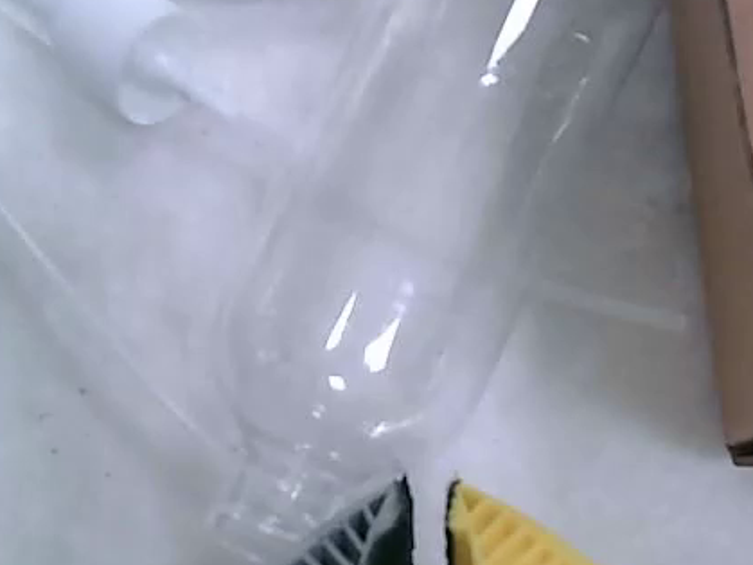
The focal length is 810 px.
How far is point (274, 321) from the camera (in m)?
0.151
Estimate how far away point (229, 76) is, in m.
0.164
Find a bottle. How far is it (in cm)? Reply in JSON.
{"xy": [369, 321], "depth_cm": 14.9}
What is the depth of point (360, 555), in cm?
11.1
